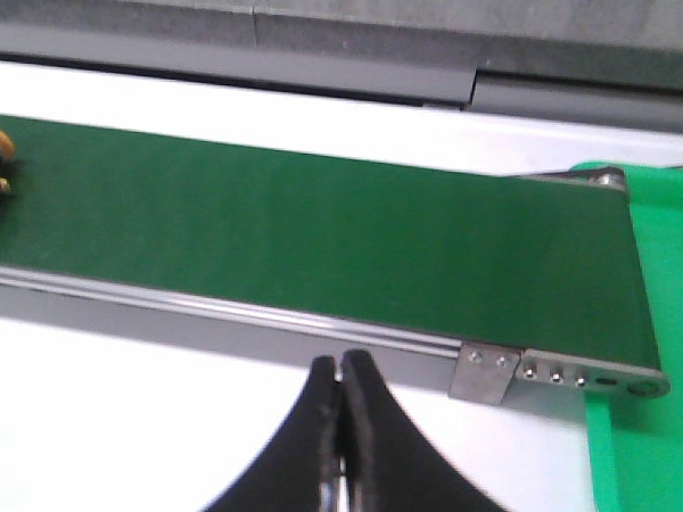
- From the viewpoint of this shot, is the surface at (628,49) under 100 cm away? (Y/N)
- Y.
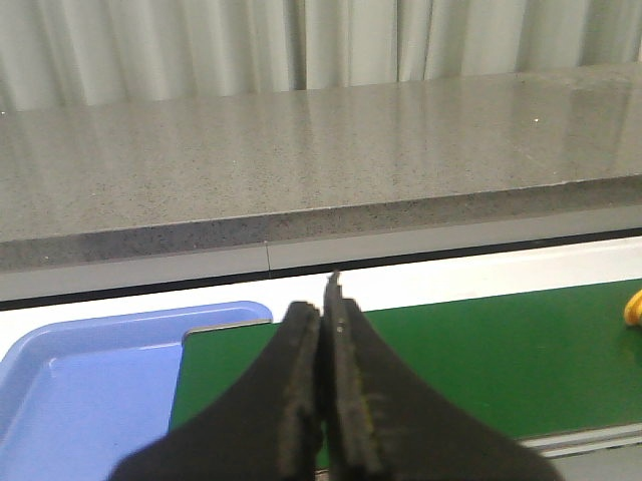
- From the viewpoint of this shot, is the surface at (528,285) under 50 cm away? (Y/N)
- N.
